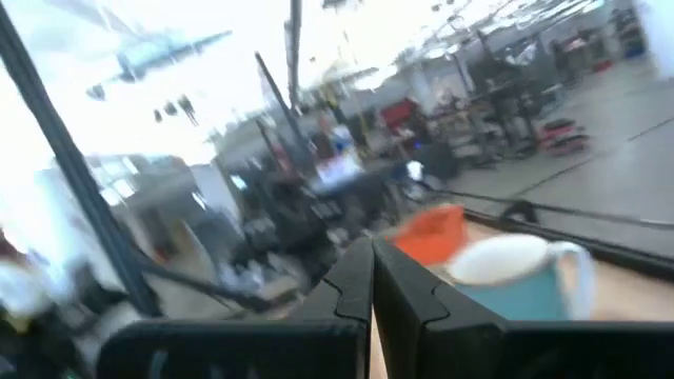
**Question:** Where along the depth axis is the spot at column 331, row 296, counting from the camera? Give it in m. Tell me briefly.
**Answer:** Looks like 0.07 m.

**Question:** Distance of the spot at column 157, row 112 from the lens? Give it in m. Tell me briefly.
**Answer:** It's roughly 3.55 m from the lens.

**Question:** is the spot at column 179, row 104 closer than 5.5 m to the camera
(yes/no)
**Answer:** Yes

